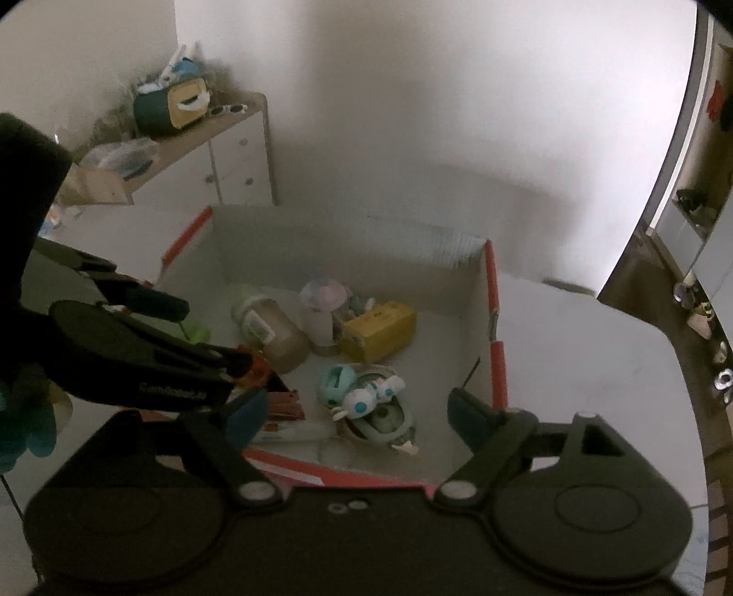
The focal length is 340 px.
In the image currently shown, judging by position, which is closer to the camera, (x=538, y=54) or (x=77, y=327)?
(x=77, y=327)

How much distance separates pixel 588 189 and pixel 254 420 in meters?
1.097

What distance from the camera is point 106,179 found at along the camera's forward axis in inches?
19.65

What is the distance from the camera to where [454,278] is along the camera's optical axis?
31.1 cm

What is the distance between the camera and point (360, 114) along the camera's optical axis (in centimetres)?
87.8

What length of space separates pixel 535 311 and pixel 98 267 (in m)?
0.416

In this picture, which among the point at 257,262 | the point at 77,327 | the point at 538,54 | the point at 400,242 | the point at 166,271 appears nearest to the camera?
the point at 77,327

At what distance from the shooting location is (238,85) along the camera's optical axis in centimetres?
87.1

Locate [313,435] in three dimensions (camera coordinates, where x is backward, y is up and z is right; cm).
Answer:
(-25.3, -9.6, -3.6)

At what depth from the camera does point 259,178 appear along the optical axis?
100.7cm

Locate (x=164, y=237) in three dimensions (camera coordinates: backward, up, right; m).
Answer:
(-0.447, 0.114, -0.297)

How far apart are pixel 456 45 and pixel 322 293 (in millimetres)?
828

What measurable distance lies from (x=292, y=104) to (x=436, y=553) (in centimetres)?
111.1

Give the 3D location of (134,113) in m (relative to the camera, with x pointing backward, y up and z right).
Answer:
(-0.639, 0.529, -0.600)

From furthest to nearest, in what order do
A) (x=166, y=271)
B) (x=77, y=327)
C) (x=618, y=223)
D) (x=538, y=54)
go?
1. (x=618, y=223)
2. (x=538, y=54)
3. (x=166, y=271)
4. (x=77, y=327)

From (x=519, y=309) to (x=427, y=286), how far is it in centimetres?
12.6

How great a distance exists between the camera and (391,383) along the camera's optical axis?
9.25 inches

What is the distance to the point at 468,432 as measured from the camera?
111 millimetres

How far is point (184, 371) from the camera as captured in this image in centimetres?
12.4

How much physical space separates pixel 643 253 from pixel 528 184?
1.783m

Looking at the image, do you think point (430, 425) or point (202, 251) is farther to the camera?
point (202, 251)

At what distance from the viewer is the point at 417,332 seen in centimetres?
33.5

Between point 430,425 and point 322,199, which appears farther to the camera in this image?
point 322,199
